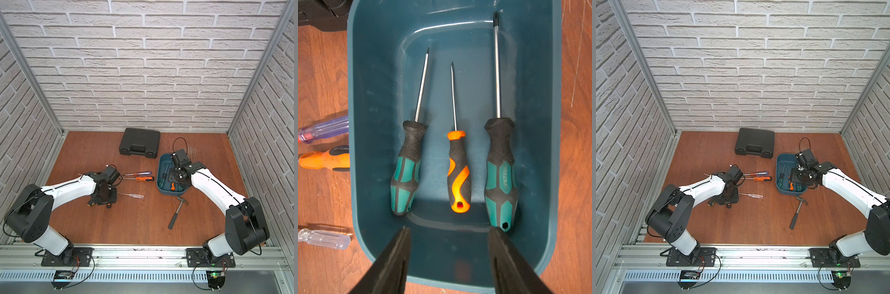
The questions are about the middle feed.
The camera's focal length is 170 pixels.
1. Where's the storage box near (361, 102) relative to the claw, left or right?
left
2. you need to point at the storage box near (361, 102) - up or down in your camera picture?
up
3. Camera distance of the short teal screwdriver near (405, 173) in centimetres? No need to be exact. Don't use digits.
seventeen centimetres
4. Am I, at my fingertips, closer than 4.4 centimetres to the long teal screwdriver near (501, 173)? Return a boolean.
false
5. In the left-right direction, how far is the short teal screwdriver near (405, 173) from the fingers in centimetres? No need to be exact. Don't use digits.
five centimetres to the left
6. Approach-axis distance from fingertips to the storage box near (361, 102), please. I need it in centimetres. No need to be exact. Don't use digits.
nine centimetres
